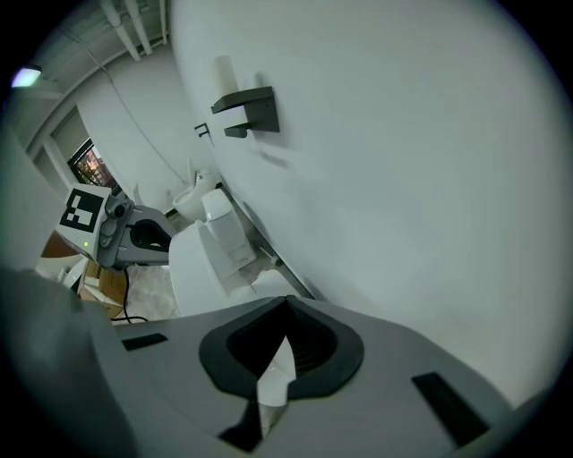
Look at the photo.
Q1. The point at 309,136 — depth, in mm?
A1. I'd say 203 millimetres.

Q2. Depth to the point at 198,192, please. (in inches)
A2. Its depth is about 56 inches.

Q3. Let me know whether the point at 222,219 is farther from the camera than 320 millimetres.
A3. yes

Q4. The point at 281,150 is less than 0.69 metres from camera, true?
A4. yes

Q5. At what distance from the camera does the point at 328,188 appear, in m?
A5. Somewhere near 0.24 metres.

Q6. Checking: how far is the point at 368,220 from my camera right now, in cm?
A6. The camera is 20 centimetres from the point at 368,220.

